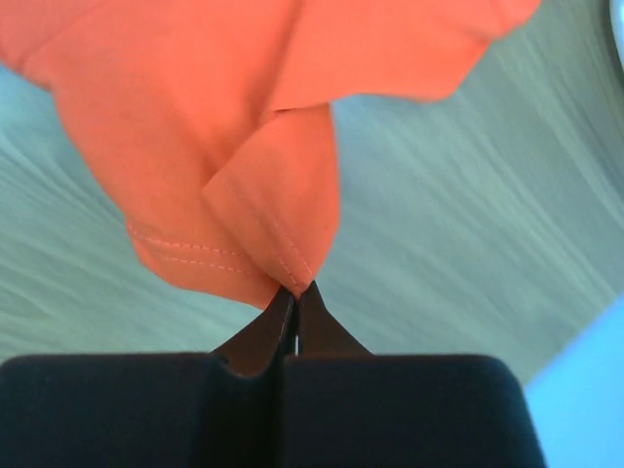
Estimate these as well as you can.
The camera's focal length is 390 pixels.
Horizontally, the cloth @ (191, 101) is offset from the gripper to the left.
Only counting the approach direction, the cloth is forward of the fingertip plane by 5.6 cm.
